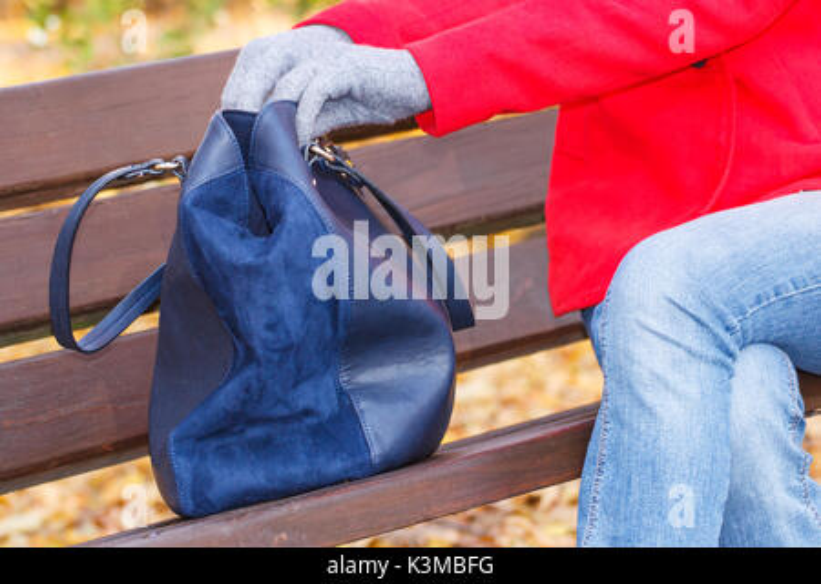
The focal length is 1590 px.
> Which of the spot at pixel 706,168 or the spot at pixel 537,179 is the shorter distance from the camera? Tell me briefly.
Going with the spot at pixel 706,168.
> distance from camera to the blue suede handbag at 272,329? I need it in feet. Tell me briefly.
I'd say 4.9ft.
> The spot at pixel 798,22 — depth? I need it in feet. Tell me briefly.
5.3ft or so.
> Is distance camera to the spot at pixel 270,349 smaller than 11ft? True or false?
true
